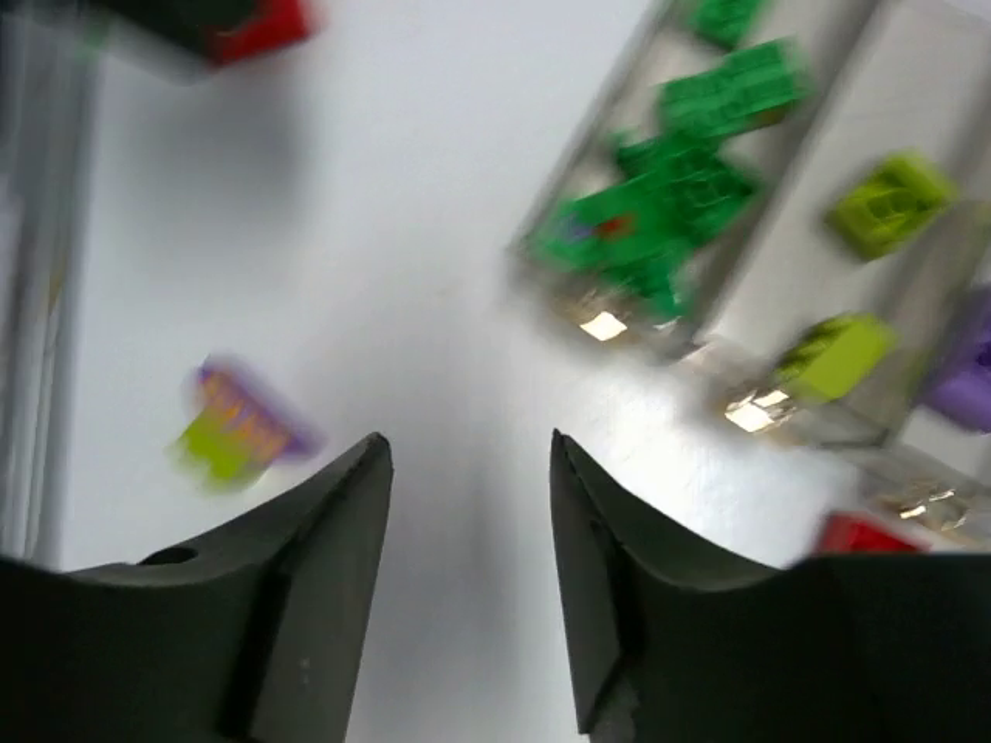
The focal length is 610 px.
<question>Side of the small red lego near (847, 533) with respect to the end effector: left or right? Answer in a sentence.</question>
<answer>From the hand's current position, the small red lego near (847, 533) is to the right.</answer>
<question>Need depth of the purple lego near (957, 393) from the camera. Answer in a sentence.</question>
<answer>From the viewpoint of this photo, the purple lego near (957, 393) is 10.4 in away.</answer>
<question>you're the gripper. is the lime-yellow lego near (844, 347) less than 20 in from your fingertips? (Y/N)</question>
<answer>Y</answer>
<question>remaining fingertip advance to the small red lego near (847, 533)? Answer in a sentence.</question>
<answer>The approach-axis offset between the TCP and the small red lego near (847, 533) is 1.4 in.</answer>
